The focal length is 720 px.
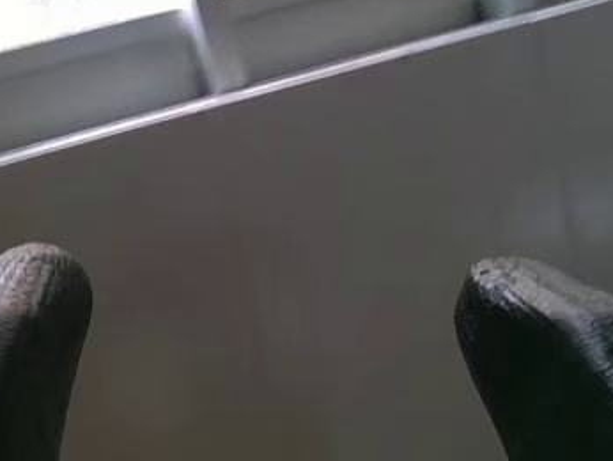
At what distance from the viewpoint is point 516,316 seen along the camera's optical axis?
0.287ft

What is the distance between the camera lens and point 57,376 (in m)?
0.085

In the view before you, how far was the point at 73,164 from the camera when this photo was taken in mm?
327

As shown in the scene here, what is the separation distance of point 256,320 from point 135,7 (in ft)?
0.658

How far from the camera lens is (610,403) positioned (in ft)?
0.234

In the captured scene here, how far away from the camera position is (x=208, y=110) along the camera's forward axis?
0.343m

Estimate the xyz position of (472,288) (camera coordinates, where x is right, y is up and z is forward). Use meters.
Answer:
(0.021, -0.007, 0.098)

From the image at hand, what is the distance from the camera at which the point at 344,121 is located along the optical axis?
36.6 centimetres

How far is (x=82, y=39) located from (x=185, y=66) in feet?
0.201

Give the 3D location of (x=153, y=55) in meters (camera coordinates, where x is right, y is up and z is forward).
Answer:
(-0.090, 0.102, 0.413)

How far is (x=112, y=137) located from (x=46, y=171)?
0.112 ft

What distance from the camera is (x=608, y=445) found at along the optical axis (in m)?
0.072

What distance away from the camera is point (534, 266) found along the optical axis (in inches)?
3.79

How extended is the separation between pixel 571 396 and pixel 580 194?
1.214 ft

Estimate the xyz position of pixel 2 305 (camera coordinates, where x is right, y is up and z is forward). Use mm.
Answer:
(-33, -8, 77)

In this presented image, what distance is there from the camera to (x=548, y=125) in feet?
1.336
